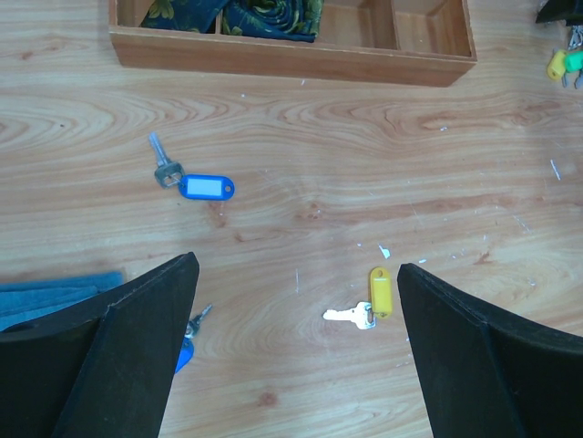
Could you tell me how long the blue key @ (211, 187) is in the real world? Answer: about 4.9 cm
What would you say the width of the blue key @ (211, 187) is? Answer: about 2.1 cm
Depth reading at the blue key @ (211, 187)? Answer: about 32.0 cm
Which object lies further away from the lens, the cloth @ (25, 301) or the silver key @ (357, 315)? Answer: the silver key
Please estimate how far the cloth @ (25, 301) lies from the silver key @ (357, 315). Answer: about 26.7 cm
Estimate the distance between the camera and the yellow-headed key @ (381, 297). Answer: about 34.1 cm
